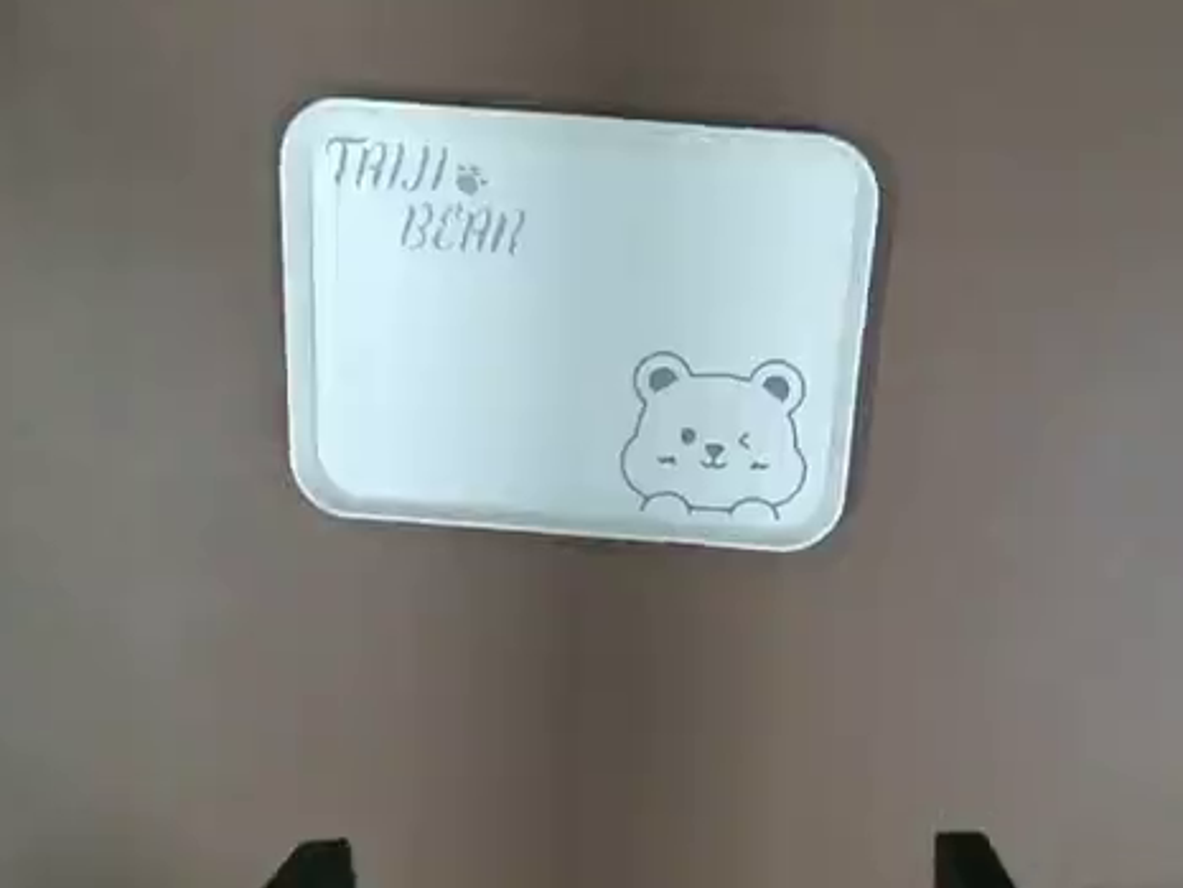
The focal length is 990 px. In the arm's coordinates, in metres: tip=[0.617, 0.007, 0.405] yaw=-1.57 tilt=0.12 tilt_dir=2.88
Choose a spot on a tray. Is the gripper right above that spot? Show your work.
Tray: pixel (571, 314)
Going straight down, the gripper lands at: (717, 424)
Offset right in the picture ≈ -0.078 m
Offset up in the picture ≈ 0.061 m
Picture right, in the arm's axes = (cos(yaw), sin(yaw)) = (cos(-1.57), sin(-1.57)) = (0.001, -1.000)
Picture up, in the arm's axes = (-sin(yaw), cos(yaw)) = (1.000, 0.001)
Move = offset right × picture right + offset up × picture up = -0.078 × (0.001, -1.000) + 0.061 × (1.000, 0.001) = (0.061, 0.078) m
Goal = tip + move = (0.617, 0.007) + (0.061, 0.078) = (0.678, 0.085) m
Distance to move = √(0.061² + 0.078²) = 0.099 m
Lined up (within 0.02 m)? 0.099 ≥ 0.02, so no
